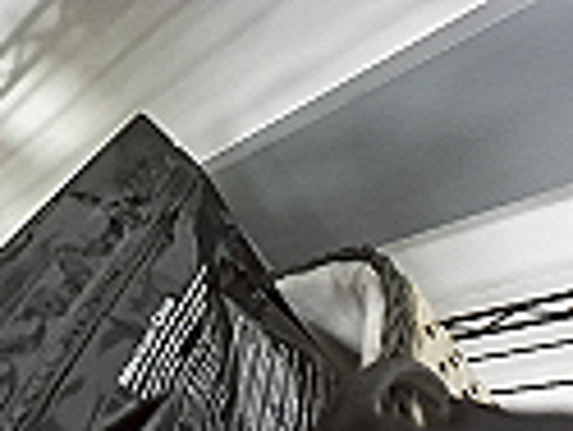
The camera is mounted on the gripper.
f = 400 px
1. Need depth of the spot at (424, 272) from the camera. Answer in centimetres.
39.7 centimetres.
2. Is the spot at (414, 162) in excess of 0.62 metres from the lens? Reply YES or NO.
NO.
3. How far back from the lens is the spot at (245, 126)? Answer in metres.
0.329 metres.
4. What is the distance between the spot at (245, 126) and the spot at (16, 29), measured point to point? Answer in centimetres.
20.3 centimetres.
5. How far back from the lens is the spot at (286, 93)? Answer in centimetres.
30.7 centimetres.
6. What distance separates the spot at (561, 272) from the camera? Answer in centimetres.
37.4 centimetres.
